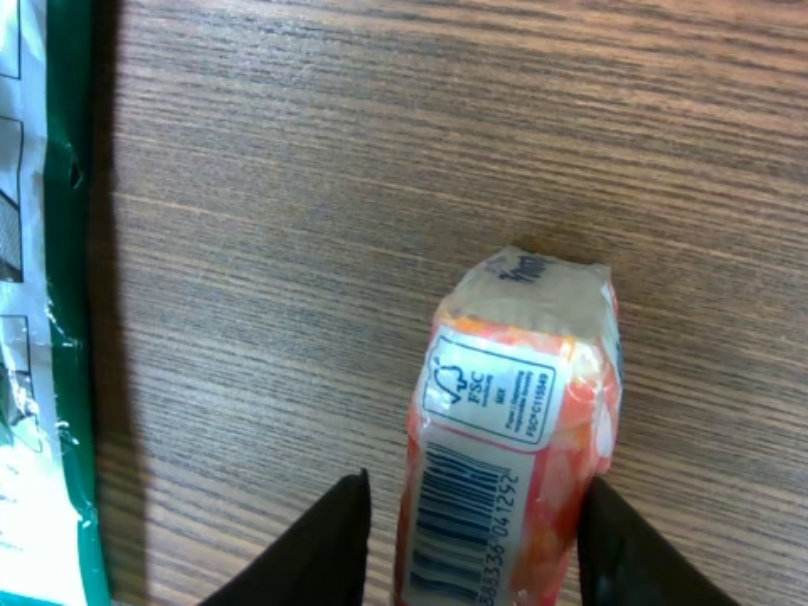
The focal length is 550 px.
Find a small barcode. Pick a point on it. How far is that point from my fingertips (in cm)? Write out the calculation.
Where the fingertips would meet: pixel (471, 502), depth ≈ 9.5 cm
Small barcode: pixel (462, 478), depth ≈ 7.5 cm
Forward = object depth - fingertip depth = 7.5 - 9.5 = -2.0 cm
Right of the fingertips ≈ -0.1 cm
Down from the fingertips ≈ -1.1 cm
Distance = sqrt(forward^2 + right^2 + down^2) = sqrt((-2.0)^2 + (-0.1)^2 + (-1.1)^2) = 2.3 cm
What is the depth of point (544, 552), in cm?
7.8
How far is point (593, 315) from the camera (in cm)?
7.9
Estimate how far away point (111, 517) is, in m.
0.167
